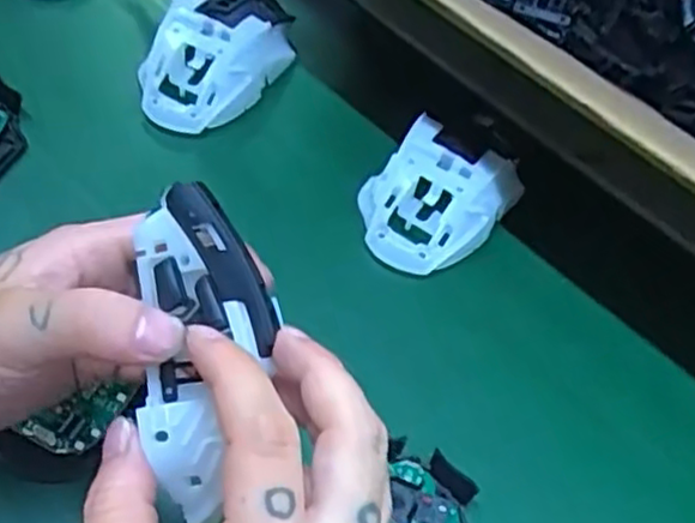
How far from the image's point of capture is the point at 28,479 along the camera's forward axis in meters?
0.329

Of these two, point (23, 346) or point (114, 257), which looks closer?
point (23, 346)

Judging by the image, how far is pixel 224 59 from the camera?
0.449m

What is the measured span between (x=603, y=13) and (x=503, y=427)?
0.206 m

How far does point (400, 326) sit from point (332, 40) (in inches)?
7.81

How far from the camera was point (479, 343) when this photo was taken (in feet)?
1.314

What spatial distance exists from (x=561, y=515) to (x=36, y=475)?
0.743ft

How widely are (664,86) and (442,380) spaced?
173 mm

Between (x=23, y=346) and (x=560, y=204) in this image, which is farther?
(x=560, y=204)

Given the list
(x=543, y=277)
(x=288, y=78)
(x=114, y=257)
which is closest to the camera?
(x=114, y=257)

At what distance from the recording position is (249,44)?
0.460 metres

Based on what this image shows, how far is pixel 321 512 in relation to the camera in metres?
0.226

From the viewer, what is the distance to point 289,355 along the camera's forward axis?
10.31 inches

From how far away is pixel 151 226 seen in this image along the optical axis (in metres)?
0.259

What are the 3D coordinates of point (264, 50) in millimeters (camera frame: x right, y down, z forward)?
(-48, -119, 470)

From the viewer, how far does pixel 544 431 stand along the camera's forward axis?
0.375 m

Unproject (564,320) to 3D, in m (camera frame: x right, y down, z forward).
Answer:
(0.107, 0.030, 0.411)

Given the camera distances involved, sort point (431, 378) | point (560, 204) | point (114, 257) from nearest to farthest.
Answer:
point (114, 257), point (431, 378), point (560, 204)

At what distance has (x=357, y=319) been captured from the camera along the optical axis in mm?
403

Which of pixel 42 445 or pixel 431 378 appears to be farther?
pixel 431 378

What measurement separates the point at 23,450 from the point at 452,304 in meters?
0.212

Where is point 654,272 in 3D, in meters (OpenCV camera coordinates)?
(0.221, 0.009, 0.606)

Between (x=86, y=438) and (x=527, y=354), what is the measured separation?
20.9 cm
